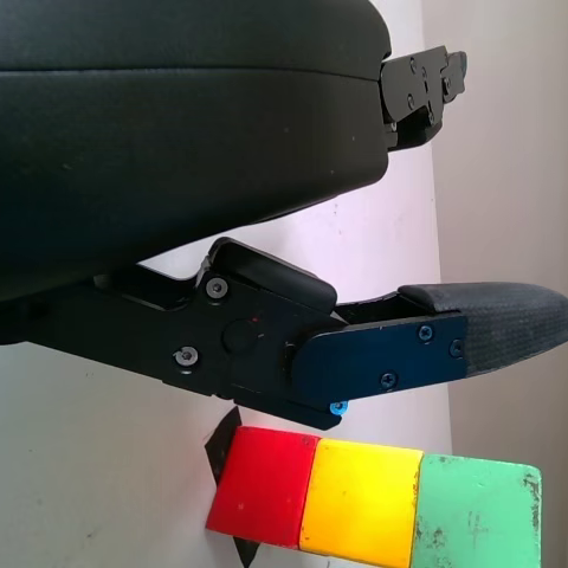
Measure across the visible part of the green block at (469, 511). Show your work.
Real span ≈ 5.0 cm
Opposite edges: (417, 511), (540, 513)
Span in pixels = √((540 - 417)² + (513 - 511)²) = 123 px
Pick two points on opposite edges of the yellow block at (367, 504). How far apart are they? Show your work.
Real span ≈ 4.8 cm
Opposite edges: (306, 496), (414, 510)
Span in pixels = √((414 - 306)² + (510 - 496)²) = 109 px
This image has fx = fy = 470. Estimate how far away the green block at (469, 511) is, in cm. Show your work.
Depth = focal length · real span / span in pixels = 470 · 5.0 / 123 = 19.1 cm
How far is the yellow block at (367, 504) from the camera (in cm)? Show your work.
Depth = focal length · real span / span in pixels = 470 · 4.8 / 109 = 20.7 cm
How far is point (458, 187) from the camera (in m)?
0.577
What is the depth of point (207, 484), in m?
0.212
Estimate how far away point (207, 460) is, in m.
0.212
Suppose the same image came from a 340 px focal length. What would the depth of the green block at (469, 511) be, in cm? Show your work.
Depth = focal length · real span / span in pixels = 340 · 5.0 / 123 = 13.8 cm
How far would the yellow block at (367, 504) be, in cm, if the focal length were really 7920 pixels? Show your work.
Depth = focal length · real span / span in pixels = 7920 · 4.8 / 109 = 348.8 cm
